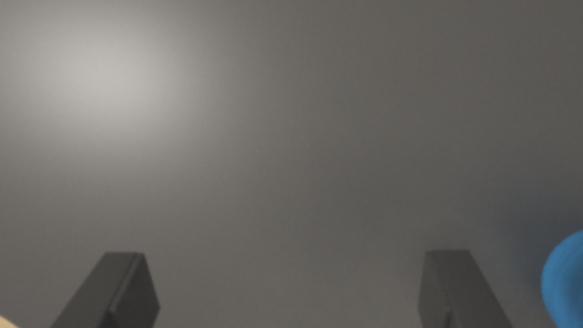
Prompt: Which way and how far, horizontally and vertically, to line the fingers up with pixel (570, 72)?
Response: right 4.8 inches and up 0.7 inches

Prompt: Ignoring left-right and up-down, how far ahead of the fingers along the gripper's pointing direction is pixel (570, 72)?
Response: about 4.3 inches

